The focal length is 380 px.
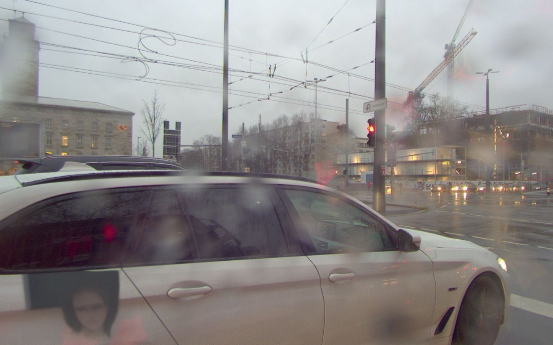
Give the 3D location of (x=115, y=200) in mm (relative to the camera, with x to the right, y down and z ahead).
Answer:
(-860, 142, 1986)

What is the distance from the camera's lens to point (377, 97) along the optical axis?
14.7 metres

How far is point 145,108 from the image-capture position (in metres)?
21.6

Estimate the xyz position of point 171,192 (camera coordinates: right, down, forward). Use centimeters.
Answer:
(-59, 11, 208)

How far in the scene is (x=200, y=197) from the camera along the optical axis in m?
2.15

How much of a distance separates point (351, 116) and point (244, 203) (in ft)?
44.3

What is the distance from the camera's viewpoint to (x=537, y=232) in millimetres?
9741

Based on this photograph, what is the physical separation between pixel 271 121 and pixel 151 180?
21.7 m

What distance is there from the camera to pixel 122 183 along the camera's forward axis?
191 cm

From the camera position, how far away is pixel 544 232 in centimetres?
968

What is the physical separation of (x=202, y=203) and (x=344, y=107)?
14.1m

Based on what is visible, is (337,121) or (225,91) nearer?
(337,121)

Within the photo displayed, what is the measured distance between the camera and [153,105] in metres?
21.9

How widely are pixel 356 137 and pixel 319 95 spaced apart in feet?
7.15

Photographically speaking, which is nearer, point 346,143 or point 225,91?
point 346,143

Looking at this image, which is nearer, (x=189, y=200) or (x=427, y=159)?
(x=189, y=200)

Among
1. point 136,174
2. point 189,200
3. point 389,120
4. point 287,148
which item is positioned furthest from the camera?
point 287,148

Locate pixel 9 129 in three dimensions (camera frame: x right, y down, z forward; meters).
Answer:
(-32.74, -5.12, 45.13)

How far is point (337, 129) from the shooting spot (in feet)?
51.0

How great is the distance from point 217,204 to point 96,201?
0.67 metres

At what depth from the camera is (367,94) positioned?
48.9ft

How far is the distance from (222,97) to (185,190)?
23.9 metres

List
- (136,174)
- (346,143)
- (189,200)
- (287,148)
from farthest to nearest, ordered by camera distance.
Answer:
1. (287,148)
2. (346,143)
3. (189,200)
4. (136,174)
